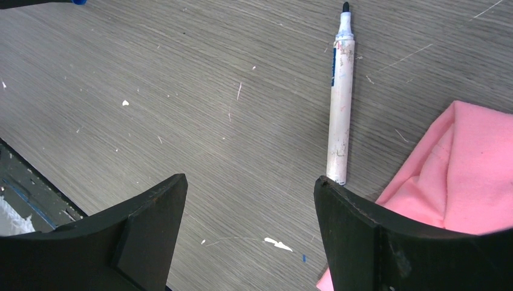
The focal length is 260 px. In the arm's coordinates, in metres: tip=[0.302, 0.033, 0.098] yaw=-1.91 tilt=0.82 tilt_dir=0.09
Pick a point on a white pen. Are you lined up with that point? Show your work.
White pen: pixel (344, 39)
Spot straight below the gripper: (290, 155)
Offset right in the image ≈ 0.043 m
Offset up in the image ≈ 0.089 m
Image right, in the arm's axes = (cos(yaw), sin(yaw)) = (cos(-1.91), sin(-1.91)) = (-0.333, -0.943)
Image up, in the arm's axes = (-sin(yaw), cos(yaw)) = (0.943, -0.333)
Move = offset right × image right + offset up × image up = 0.043 × (-0.333, -0.943) + 0.089 × (0.943, -0.333) = (0.070, -0.070) m
Goal = tip + move = (0.302, 0.033) + (0.070, -0.070) = (0.372, -0.037) m
Distance to move = √(0.070² + (-0.070)²) = 0.099 m
Lined up (within 0.02 m)? 0.099 ≥ 0.02, so no
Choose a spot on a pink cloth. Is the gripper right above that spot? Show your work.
Pink cloth: pixel (449, 189)
Spot straight below the gripper: (290, 155)
Offset right in the image ≈ 0.113 m
Offset up in the image ≈ -0.011 m
Image right, in the arm's axes = (cos(yaw), sin(yaw)) = (cos(-1.91), sin(-1.91)) = (-0.333, -0.943)
Image up, in the arm's axes = (-sin(yaw), cos(yaw)) = (0.943, -0.333)
Move = offset right × image right + offset up × image up = 0.113 × (-0.333, -0.943) + (-0.011) × (0.943, -0.333) = (-0.048, -0.103) m
Goal = tip + move = (0.302, 0.033) + (-0.048, -0.103) = (0.254, -0.070) m
Distance to move = √((-0.048)² + (-0.103)²) = 0.114 m
Lined up (within 0.02 m)? 0.114 ≥ 0.02, so no
